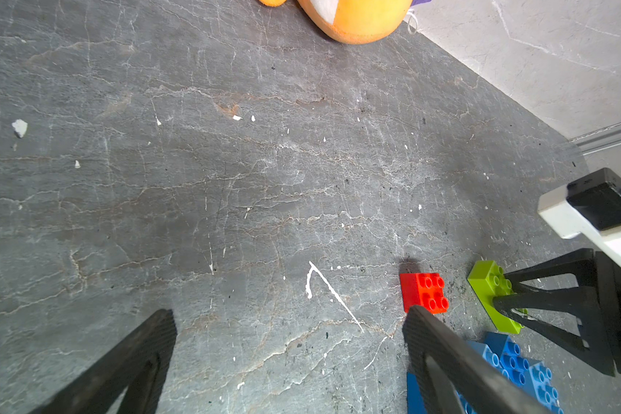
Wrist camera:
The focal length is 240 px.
Q1. Could you say whether the lime-green brick near (x=487, y=280) or the small red plastic brick near (x=422, y=286) is closer to the end effector tips? Tell me briefly.
A1. Should be the small red plastic brick.

